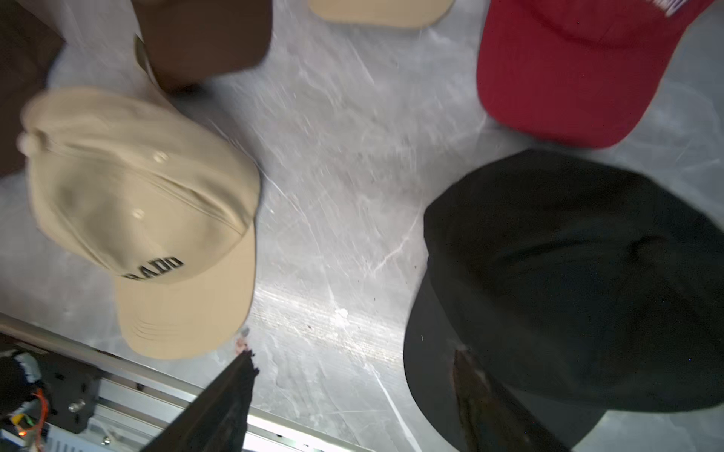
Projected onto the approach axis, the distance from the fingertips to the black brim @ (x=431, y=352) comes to 10.4 cm.
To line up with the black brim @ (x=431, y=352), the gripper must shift right.
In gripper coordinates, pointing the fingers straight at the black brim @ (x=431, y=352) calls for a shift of 7.3 cm to the right and 12.7 cm down.
